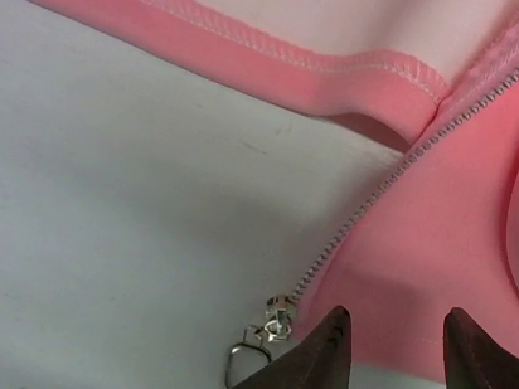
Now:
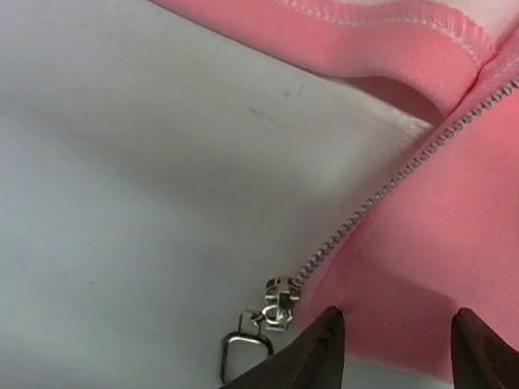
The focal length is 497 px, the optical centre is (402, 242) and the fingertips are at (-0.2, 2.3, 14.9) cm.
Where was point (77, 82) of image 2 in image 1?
[102, 129]
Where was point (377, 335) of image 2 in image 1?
[370, 337]
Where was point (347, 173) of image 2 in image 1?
[331, 197]
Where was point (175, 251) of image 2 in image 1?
[186, 272]
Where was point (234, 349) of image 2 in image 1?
[238, 358]
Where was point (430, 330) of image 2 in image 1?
[414, 333]
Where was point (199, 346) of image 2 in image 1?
[206, 356]
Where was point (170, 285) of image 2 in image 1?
[182, 302]
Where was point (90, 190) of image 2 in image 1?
[111, 219]
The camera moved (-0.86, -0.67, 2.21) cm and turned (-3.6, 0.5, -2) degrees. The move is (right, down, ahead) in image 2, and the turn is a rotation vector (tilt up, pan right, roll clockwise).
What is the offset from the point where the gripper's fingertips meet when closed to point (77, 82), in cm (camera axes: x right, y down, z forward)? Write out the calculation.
Same point in image 1: (102, 129)
Lens distortion: small
Without the rotation = (102, 129) rotated by (3.6, -0.5, 2) degrees = (96, 84)
Disparity in x = 96 - 77 = 19 px
Pixels from centre = 96 - 402 = -306 px
Depth = (focal length × move right - pixels from centre × move ahead) / disparity = (497 × (-0.86) - (-306) × 2.21) / 19 = (-427.42 - (-676.26)) / 19 = 248.84 / 19 = 13.1 cm
Right of the camera ≈ -8.7 cm
Down from the camera ≈ -4.3 cm
Offset = (right, down, depth) - fingertips = (-8.7, -4.3, 13.1) - (-0.2, 2.3, 14.9) = (-8.5, -6.6, -1.8) cm
Is that point where the fingertips would close? no
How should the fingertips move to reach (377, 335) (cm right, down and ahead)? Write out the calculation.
Same point in image 1: (370, 337)
Lens distortion: small
Without the rotation = (370, 337) rotated by (3.6, -0.5, 2) degrees = (363, 304)
Disparity in y = 304 - 335 = -31 px
Pixels from centre = 304 - 242 = 62 px
Depth = (focal length × move down - pixels from centre × move ahead) / disparity = (497 × (-0.67) - 62 × 2.21) / (-31) = (-332.99 - 137.02) / (-31) = -470.01 / (-31) = 15.2 cm
Right of the camera = (x - centre x) × depth / focal length = (377 - 402) × 15.2 / 497 = -0.8 cm
Down from the camera = (y - centre y) × depth / focal length = (335 - 242) × 15.2 / 497 = 2.8 cm
Offset = (right, down, depth) - fingertips = (-0.8, 2.8, 15.2) - (-0.2, 2.3, 14.9) = (-0.6, 0.5, 0.3) cm
Is that point where the fingertips would close? yes
